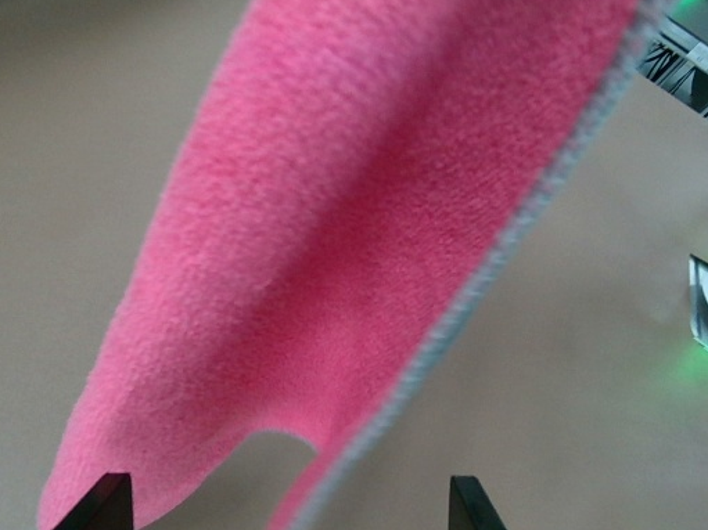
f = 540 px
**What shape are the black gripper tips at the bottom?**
Pointed, with slanted edges

**Can you tell me whether the towel at x=365, y=223 or the spot at x=628, y=262 is closer to the camera? Tell me briefly.**
The towel at x=365, y=223 is closer to the camera.

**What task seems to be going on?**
A robot seems to be handling a pink cloth.

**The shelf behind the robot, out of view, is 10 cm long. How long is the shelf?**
10 cm

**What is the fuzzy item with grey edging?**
Towel

